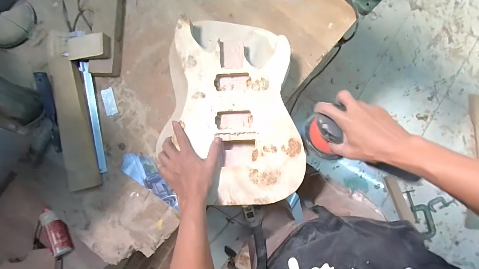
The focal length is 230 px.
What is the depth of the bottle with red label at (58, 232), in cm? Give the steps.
Edges: (47, 207), (64, 254)
Physical size ≈ 20.2 cm
Apparent size = √((64 − 47)² + (254 − 207)²) = 50 px
Depth = focal length × physical size / apparent size = 230 × 20.2 / 50 = 92.9 cm
